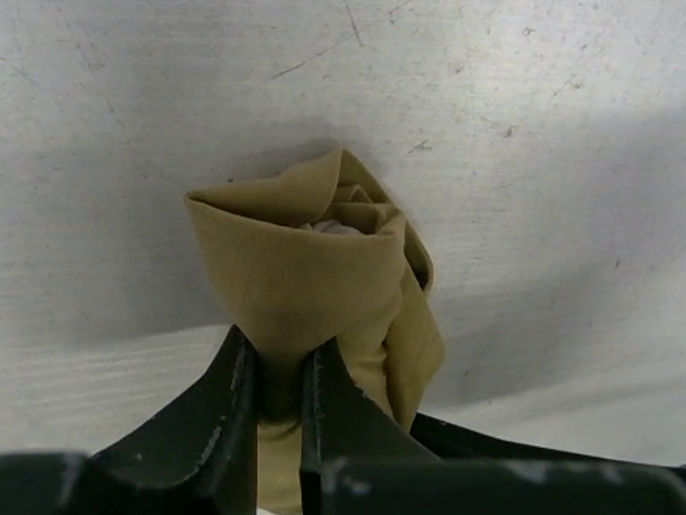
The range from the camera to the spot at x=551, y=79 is 0.151 m.
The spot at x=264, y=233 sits 0.116 m from the camera.
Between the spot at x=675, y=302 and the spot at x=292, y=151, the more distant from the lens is the spot at x=675, y=302.
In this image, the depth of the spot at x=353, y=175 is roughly 0.140 m.
